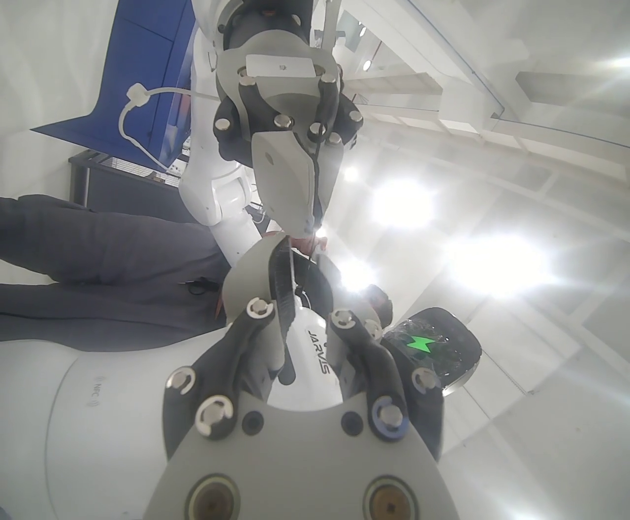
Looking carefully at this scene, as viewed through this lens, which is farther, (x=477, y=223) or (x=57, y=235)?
(x=477, y=223)

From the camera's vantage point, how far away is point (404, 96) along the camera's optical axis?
18.606 ft

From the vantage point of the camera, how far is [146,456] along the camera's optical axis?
0.780 ft

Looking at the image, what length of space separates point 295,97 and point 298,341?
31.1 cm

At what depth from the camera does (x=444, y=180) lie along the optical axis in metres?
5.23

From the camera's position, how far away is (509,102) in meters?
4.20

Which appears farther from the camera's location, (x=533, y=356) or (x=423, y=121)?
(x=423, y=121)

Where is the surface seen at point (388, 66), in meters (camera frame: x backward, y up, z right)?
(-5.459, 4.644, 1.980)

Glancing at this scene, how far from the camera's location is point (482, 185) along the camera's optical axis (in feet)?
15.40

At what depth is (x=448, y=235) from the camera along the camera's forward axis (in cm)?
504.4

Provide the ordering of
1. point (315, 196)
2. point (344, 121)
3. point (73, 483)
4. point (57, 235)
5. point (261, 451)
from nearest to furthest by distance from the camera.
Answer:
1. point (261, 451)
2. point (315, 196)
3. point (344, 121)
4. point (73, 483)
5. point (57, 235)

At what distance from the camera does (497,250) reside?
14.652 feet

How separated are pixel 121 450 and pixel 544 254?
572.4cm

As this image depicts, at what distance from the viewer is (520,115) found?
4.35 metres

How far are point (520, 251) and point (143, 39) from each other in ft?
18.76

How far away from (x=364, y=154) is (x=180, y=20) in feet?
23.13

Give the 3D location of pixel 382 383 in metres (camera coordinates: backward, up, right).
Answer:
(-0.065, -0.035, 0.021)

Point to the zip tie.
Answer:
(310, 267)
